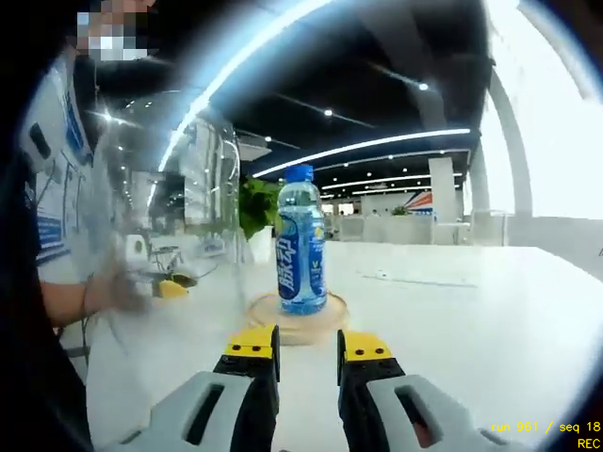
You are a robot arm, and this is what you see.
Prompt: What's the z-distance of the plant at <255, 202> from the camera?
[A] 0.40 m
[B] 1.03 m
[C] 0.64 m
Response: C

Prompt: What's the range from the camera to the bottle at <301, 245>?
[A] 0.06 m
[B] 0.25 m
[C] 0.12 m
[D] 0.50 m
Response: B

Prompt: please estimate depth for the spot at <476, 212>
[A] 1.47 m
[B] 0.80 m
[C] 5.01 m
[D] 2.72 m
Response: A

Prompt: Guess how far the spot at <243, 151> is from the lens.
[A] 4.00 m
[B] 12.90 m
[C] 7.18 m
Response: A

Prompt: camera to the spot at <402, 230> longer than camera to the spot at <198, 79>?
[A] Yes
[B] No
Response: B

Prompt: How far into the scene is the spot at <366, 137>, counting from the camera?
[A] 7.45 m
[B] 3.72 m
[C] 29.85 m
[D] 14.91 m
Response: B

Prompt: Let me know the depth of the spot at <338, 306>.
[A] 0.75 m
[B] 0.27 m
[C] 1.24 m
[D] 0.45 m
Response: B

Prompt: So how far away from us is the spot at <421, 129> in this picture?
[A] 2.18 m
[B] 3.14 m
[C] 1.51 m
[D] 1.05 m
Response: B

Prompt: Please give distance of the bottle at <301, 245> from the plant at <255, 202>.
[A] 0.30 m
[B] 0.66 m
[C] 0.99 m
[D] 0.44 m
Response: D

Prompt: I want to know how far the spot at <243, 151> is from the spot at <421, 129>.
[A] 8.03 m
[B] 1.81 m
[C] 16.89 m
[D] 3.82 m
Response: D

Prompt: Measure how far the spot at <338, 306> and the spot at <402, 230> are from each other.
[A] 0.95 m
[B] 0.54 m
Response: A

